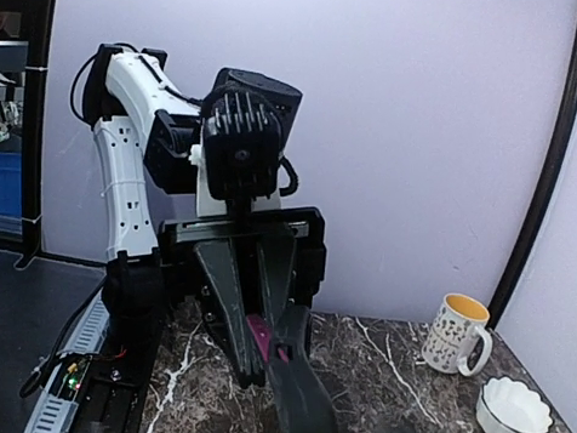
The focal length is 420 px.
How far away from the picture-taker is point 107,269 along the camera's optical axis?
0.497m

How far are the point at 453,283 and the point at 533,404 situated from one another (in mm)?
344

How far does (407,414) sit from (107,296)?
0.459 meters

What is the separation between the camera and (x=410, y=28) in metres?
0.664

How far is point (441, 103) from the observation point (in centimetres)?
72.0

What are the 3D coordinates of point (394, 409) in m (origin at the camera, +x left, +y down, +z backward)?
(-0.163, 0.281, -0.558)

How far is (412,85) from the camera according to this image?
702 mm

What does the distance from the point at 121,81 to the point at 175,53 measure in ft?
0.689

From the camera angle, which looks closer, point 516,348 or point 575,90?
point 575,90

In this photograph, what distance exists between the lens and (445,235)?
82.0 centimetres

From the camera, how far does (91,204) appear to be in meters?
0.701

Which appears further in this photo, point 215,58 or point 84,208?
point 84,208

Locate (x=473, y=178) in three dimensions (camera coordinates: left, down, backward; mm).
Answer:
(-373, -77, -783)

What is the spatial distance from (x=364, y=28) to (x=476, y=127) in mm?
291

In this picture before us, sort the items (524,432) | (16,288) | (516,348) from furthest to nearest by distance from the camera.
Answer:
(516,348) → (16,288) → (524,432)

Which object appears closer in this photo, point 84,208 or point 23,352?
point 23,352

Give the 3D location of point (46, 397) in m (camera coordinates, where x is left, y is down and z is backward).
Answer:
(0.293, 0.222, -0.414)

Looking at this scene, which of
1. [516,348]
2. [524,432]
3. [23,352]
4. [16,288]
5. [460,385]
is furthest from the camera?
[516,348]

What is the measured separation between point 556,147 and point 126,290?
0.855 metres

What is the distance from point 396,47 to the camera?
674 mm

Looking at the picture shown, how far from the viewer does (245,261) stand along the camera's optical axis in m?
0.235

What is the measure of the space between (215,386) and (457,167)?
591mm

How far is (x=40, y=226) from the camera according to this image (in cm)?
69.5
